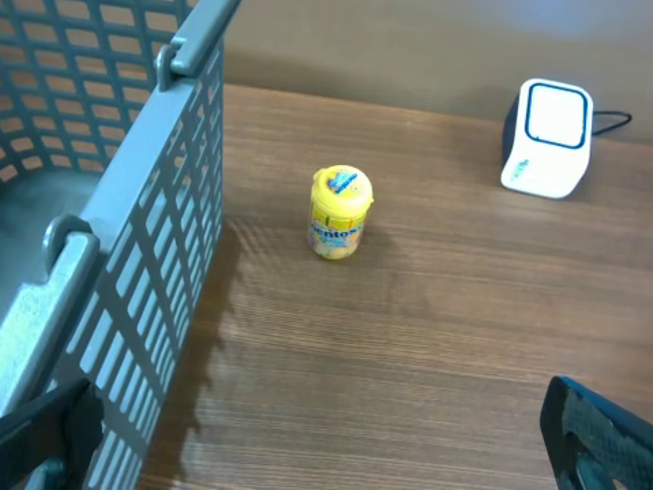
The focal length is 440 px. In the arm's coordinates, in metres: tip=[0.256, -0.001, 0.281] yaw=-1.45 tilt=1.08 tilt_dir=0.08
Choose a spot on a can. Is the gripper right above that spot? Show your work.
Can: pixel (341, 198)
Spot straight below the gripper: below the picture
Gap right in the picture ≈ 0.034 m
Gap up in the picture ≈ 0.241 m
Picture right, in the arm's axes = (cos(yaw), sin(yaw)) = (cos(-1.45), sin(-1.45)) = (0.121, -0.993)
Picture up, in the arm's axes = (-sin(yaw), cos(yaw)) = (0.993, 0.121)
Move = gap right · picture right + gap up · picture up = 0.034 · (0.121, -0.993) + 0.241 · (0.993, 0.121) = (0.243, -0.005) m
New position = tip + move = (0.256, -0.001) + (0.243, -0.005) = (0.499, -0.006) m
Length of the move = √(0.243² + (-0.005)²) = 0.243 m
Lined up (within 0.02 m)? 0.243 ≥ 0.02, so no
